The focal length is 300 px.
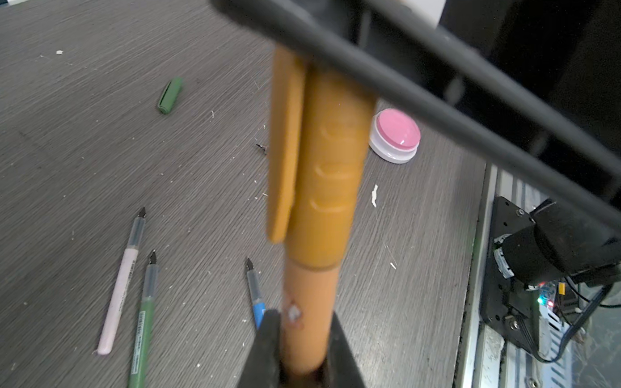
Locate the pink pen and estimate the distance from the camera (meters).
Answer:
[121,287], 0.270 meters

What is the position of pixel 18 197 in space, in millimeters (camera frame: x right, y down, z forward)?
(-285, 2, 279)

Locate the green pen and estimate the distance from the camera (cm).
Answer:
(141, 333), 26.2 cm

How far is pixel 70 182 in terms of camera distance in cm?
30.1

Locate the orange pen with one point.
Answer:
(309, 296)

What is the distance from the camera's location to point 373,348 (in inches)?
13.07

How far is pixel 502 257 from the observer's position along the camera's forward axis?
1.368ft

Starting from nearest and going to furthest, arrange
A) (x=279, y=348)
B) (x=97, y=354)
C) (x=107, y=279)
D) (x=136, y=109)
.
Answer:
1. (x=279, y=348)
2. (x=97, y=354)
3. (x=107, y=279)
4. (x=136, y=109)

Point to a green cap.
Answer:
(170, 94)

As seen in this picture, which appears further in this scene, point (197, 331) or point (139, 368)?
point (197, 331)

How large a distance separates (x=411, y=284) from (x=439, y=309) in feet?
0.133

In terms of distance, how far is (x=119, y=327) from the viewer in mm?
266

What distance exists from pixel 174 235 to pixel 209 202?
50 millimetres

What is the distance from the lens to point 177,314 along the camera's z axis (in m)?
0.285

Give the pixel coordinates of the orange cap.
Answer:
(325, 170)

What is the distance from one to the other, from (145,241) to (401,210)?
12.60 inches

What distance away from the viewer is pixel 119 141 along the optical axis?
0.338 m

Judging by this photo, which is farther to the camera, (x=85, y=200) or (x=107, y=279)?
(x=85, y=200)

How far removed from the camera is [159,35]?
43.3 centimetres

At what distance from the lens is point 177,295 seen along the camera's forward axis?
0.955 feet

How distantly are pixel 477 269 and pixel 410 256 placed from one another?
0.097 meters

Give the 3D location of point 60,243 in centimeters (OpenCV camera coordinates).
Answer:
(-23.5, 4.2, 27.6)
